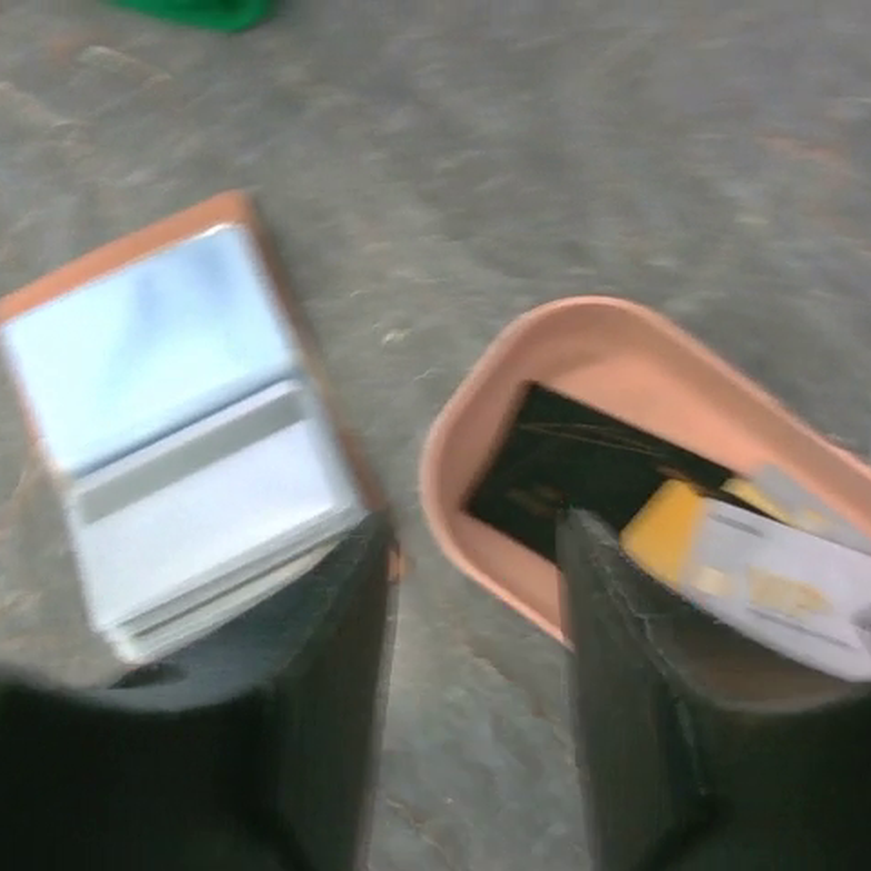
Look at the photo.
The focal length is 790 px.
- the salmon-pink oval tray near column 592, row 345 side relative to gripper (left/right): right
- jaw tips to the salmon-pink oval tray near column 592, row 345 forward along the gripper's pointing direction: 12.1 cm
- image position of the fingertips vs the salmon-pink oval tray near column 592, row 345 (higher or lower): lower
